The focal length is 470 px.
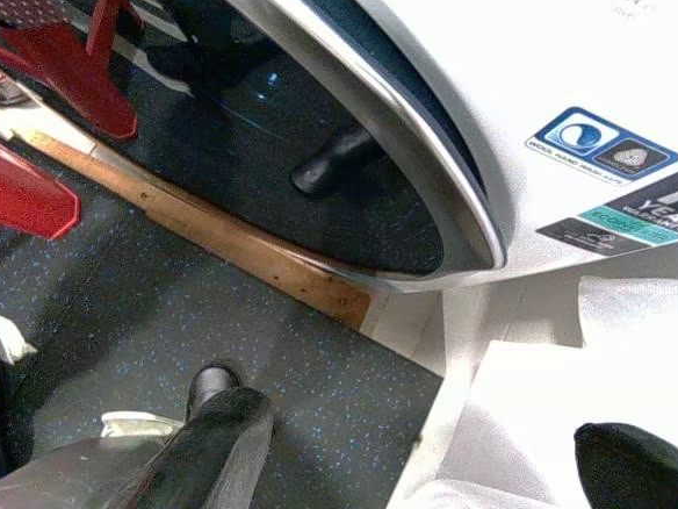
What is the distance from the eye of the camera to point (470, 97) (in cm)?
18.1

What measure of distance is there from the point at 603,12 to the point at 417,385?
561mm

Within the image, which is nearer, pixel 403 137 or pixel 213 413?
pixel 213 413

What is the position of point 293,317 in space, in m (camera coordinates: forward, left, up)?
(0.621, 0.060, -0.084)

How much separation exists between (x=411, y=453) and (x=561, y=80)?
57.0 centimetres

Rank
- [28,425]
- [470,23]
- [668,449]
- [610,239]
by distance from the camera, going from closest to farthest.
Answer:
[668,449] → [470,23] → [610,239] → [28,425]

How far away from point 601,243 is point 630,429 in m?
0.189

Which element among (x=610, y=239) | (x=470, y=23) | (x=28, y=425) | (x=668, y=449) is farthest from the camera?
(x=28, y=425)

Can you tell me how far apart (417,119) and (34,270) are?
580 millimetres

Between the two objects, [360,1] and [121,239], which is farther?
[121,239]

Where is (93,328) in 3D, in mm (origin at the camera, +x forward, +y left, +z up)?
(575, 301, -91)

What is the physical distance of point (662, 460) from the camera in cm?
7.3

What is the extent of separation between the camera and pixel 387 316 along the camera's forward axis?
0.681m

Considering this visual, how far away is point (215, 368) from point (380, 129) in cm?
47.6

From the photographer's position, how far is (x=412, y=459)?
0.624 metres

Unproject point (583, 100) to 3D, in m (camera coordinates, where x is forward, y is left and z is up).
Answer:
(0.163, -0.086, 0.054)

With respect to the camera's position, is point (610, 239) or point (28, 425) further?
point (28, 425)

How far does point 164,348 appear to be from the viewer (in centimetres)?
58.4

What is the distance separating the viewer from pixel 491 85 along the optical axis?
17.2cm

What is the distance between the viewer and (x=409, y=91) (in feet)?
0.555

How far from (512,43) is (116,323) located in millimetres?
564

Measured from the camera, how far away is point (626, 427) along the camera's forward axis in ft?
0.276

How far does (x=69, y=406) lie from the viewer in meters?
0.553
